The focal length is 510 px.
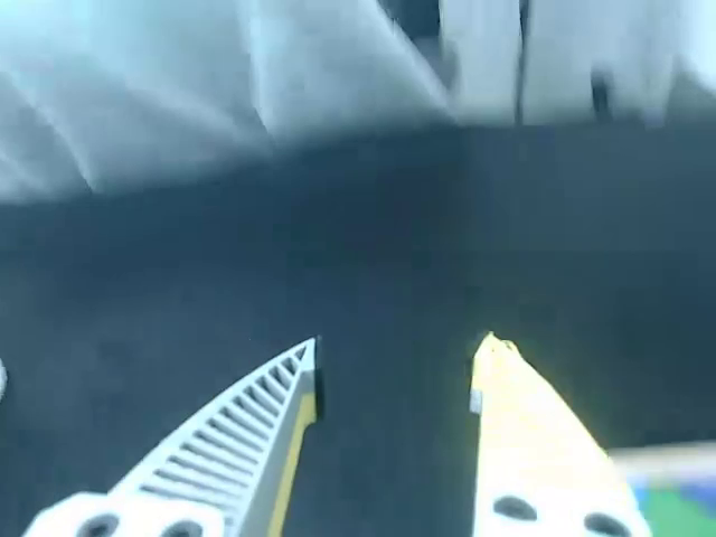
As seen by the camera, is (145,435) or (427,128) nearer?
(145,435)

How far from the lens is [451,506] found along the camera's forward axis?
0.228 metres

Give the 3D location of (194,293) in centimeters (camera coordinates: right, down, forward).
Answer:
(-10.5, 2.2, 35.5)

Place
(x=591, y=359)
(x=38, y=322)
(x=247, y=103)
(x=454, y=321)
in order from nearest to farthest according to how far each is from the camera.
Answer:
(x=591, y=359)
(x=454, y=321)
(x=38, y=322)
(x=247, y=103)

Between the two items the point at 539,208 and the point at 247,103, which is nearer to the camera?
the point at 539,208

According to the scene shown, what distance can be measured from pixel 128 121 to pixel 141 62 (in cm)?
5.9

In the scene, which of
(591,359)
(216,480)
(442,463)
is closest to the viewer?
(216,480)

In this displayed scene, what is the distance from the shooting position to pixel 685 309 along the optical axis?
28.2 cm

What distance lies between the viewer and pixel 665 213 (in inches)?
13.28

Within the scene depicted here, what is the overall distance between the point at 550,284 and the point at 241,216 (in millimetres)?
237

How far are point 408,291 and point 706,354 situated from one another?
160 mm

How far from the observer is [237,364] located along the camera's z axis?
0.303 metres

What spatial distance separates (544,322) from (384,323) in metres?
0.091

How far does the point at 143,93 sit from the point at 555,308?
377 millimetres

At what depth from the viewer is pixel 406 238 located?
36.0 cm

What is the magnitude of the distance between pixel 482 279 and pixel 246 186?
22.4 cm

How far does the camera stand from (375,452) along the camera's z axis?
0.251 meters

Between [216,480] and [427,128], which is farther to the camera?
[427,128]

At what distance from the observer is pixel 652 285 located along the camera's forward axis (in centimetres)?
29.7

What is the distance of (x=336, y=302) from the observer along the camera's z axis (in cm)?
32.7

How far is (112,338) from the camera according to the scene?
0.335 meters

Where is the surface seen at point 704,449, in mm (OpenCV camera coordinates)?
(160, 83, 227)

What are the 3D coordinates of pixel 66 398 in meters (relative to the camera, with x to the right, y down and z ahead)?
(-0.167, 0.081, 0.305)
